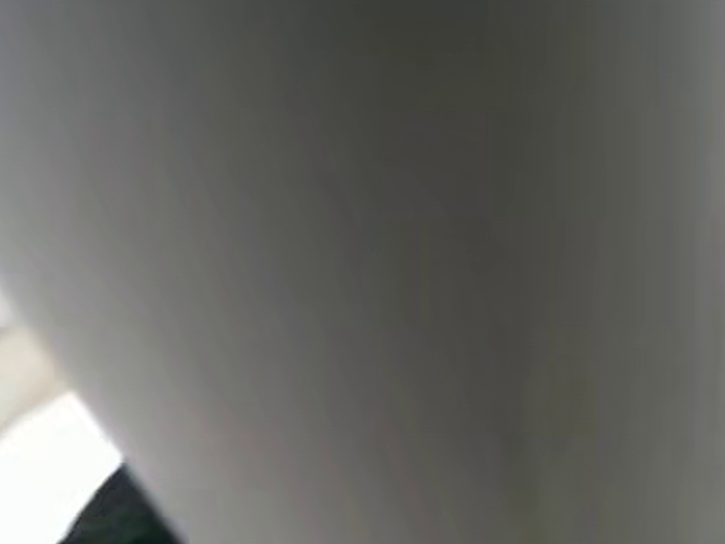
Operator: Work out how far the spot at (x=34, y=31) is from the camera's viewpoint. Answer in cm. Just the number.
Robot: 4.1
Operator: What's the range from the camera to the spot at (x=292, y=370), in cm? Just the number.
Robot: 4.9
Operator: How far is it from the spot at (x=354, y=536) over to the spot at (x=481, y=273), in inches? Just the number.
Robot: 1.0
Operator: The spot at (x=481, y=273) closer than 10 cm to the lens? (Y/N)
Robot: Y
